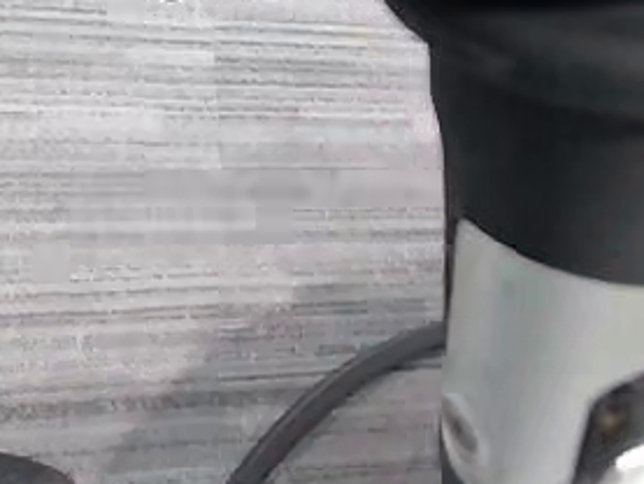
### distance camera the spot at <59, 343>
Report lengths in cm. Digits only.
52

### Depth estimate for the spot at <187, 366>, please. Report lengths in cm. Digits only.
55

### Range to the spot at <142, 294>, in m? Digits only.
0.55

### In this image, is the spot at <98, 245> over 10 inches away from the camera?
yep

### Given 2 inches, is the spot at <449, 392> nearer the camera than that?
nope

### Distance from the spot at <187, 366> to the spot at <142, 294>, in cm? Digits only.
6

